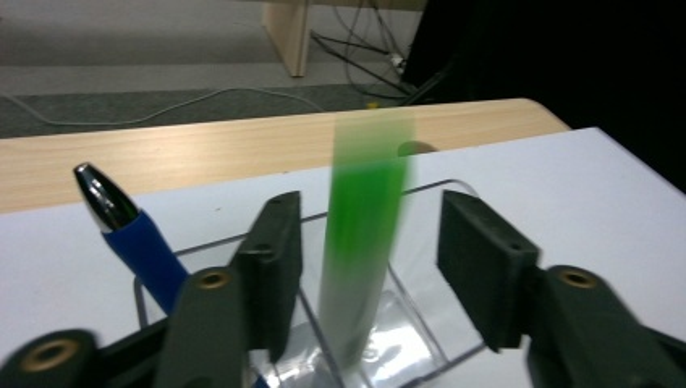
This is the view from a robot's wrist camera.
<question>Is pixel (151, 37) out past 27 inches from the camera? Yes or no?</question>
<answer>Yes.</answer>
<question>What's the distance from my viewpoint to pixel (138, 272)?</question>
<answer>Approx. 3.6 inches.</answer>
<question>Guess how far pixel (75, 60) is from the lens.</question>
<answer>Approx. 55.1 inches.</answer>
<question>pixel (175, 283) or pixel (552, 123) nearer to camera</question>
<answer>Pixel (175, 283).</answer>
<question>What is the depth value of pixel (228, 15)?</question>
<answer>Approx. 76.5 inches.</answer>
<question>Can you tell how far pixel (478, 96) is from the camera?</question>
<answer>Approx. 45.7 inches.</answer>
